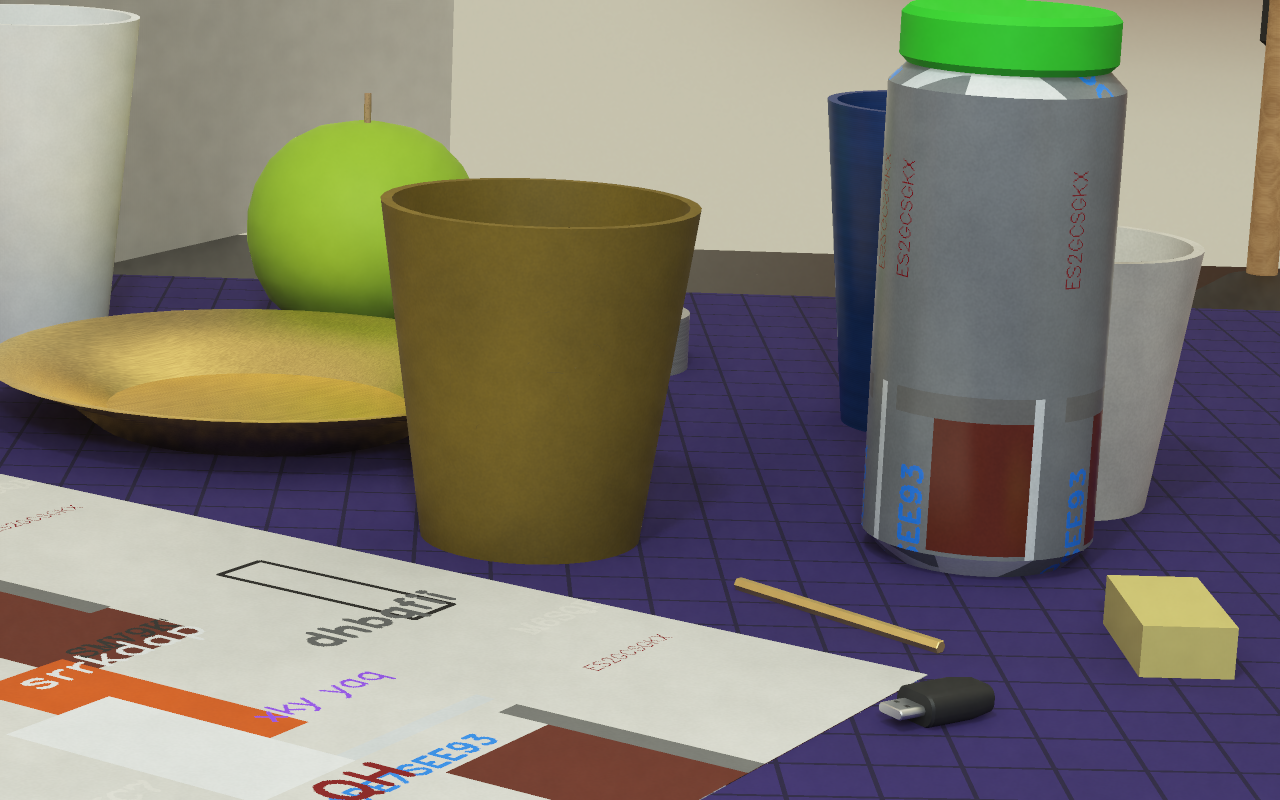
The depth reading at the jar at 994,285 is 76.8 cm.
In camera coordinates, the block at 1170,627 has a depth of 70.8 cm.
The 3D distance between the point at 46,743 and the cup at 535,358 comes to 18.4 cm.
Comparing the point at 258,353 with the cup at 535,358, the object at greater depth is the point at 258,353.
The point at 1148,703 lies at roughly 69.1 cm from the camera.
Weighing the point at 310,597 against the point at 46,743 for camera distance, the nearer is the point at 46,743.
